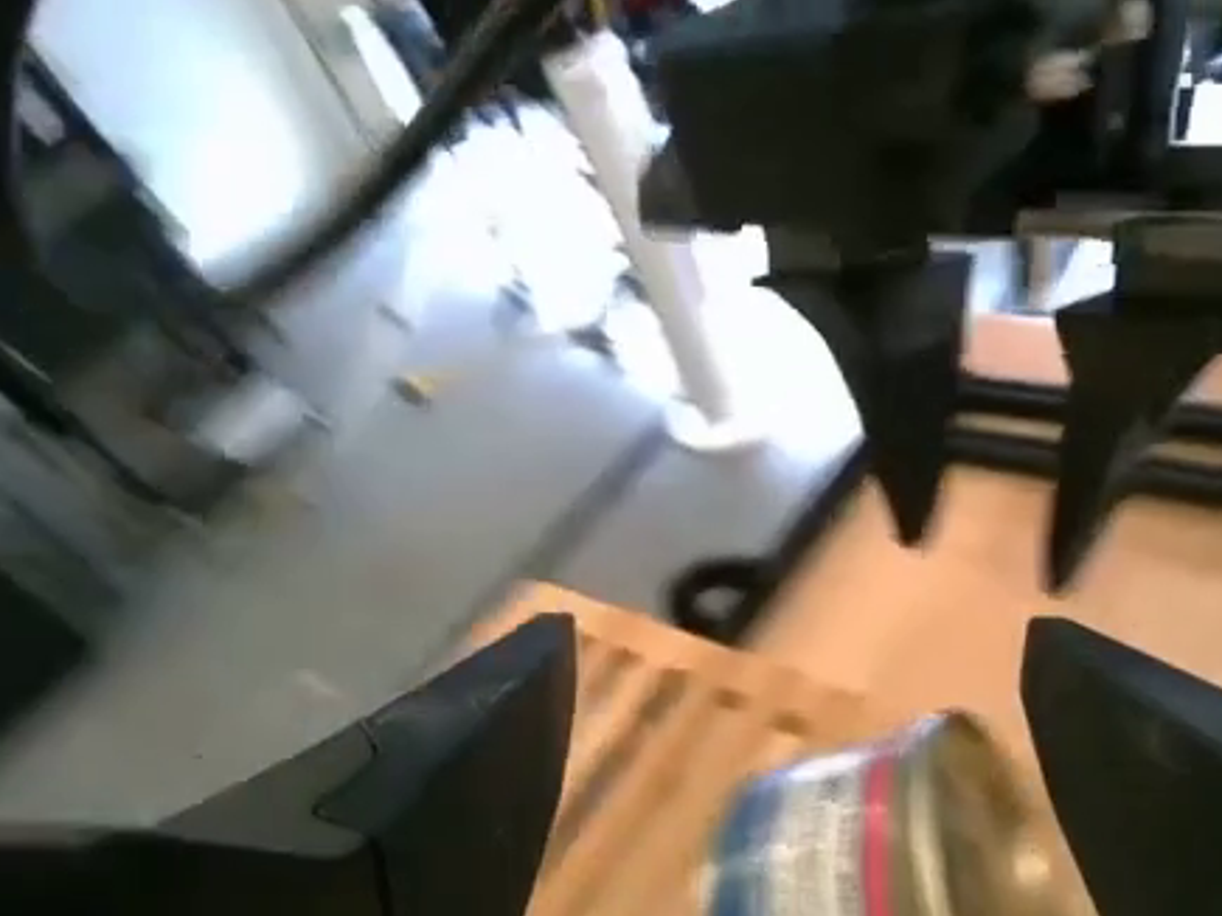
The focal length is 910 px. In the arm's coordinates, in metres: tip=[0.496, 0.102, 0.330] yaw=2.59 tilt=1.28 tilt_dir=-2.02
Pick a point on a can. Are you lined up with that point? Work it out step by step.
Can: at (880, 906)
Spot straight below the gripper: (866, 870)
Offset right in the picture ≈ 0.002 m
Offset up in the picture ≈ -0.005 m
Picture right, in the arm's axes = (cos(yaw), sin(yaw)) = (cos(2.59), sin(2.59)) = (-0.852, 0.524)
Picture up, in the arm's axes = (-sin(yaw), cos(yaw)) = (-0.524, -0.852)
Move = offset right × picture right + offset up × picture up = 0.002 × (-0.852, 0.524) + (-0.005) × (-0.524, -0.852) = (0.001, 0.005) m
Goal = tip + move = (0.496, 0.102) + (0.001, 0.005) = (0.497, 0.107) m
Distance to move = √(0.001² + 0.005²) = 0.005 m
Lined up (within 0.02 m)? 0.005 < 0.02, so yes
